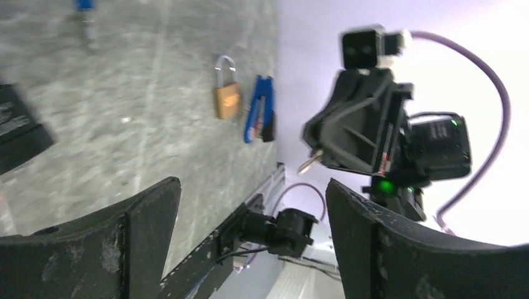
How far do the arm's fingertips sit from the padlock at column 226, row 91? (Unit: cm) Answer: 32.5 cm
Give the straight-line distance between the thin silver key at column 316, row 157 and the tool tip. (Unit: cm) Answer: 11.0 cm
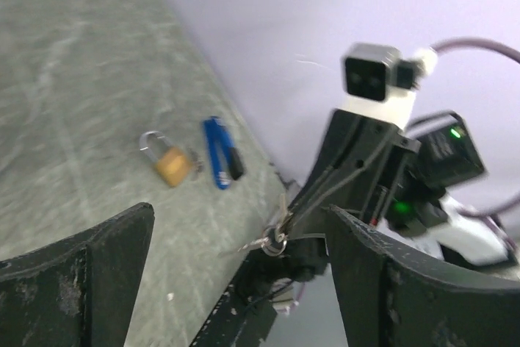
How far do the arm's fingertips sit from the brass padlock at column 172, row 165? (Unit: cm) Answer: 42.1 cm
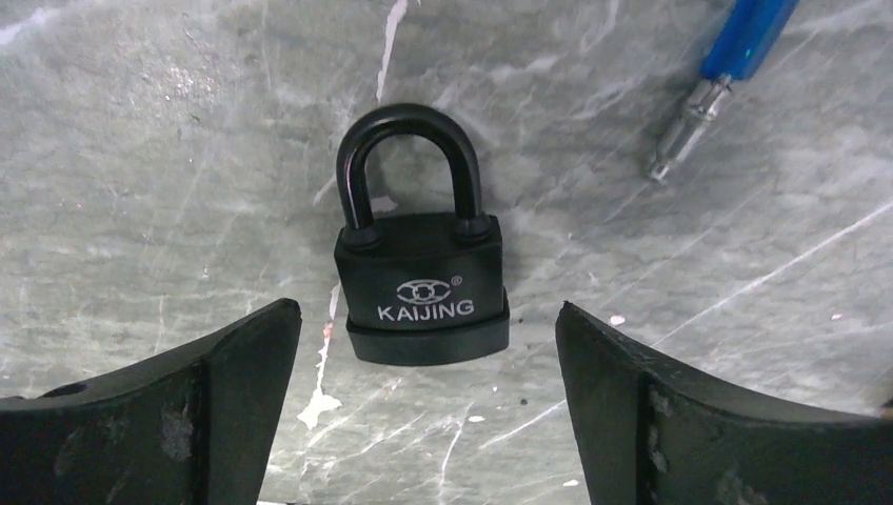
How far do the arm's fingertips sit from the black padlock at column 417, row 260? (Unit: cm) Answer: 2.1 cm
